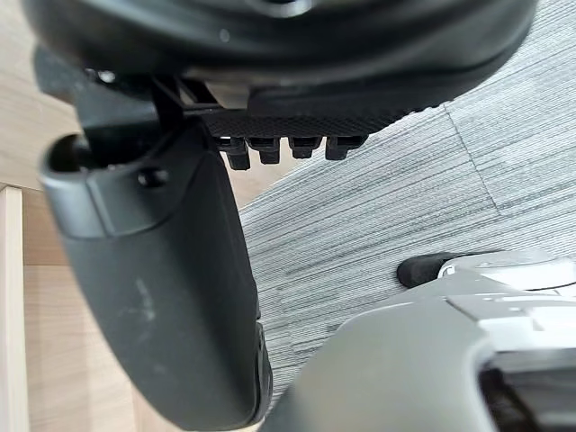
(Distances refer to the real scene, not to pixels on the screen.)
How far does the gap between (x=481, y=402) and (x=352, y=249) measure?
0.544 m

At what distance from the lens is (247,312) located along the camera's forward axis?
3.00 inches

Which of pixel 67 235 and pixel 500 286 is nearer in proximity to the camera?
pixel 67 235

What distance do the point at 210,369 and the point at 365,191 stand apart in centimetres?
57.6

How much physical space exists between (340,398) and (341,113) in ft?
0.245

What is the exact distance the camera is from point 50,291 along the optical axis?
0.592m

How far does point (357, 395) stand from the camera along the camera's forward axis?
72mm

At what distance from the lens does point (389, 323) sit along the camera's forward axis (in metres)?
0.081

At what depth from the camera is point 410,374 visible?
71 mm

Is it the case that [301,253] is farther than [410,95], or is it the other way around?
[301,253]

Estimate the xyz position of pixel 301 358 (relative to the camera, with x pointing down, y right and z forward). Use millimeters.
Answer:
(315, 20, 612)

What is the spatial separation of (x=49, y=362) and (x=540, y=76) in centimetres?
110.4

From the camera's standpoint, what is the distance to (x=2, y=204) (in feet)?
1.185

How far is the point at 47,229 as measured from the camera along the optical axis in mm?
477

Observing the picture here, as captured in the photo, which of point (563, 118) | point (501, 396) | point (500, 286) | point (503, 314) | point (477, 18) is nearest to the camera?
point (477, 18)

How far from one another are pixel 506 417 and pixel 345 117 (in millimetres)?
82

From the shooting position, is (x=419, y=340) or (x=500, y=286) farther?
(x=500, y=286)

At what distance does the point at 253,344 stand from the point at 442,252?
53.6 cm

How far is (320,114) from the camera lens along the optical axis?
0.067 metres

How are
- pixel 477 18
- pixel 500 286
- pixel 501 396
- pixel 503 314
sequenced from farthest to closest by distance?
pixel 500 286, pixel 503 314, pixel 501 396, pixel 477 18

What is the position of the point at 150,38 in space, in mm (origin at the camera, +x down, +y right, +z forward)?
(-28, -22, 42)

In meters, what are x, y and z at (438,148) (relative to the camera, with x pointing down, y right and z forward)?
(-0.141, 0.295, 0.552)

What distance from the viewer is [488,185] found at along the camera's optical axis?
0.505m
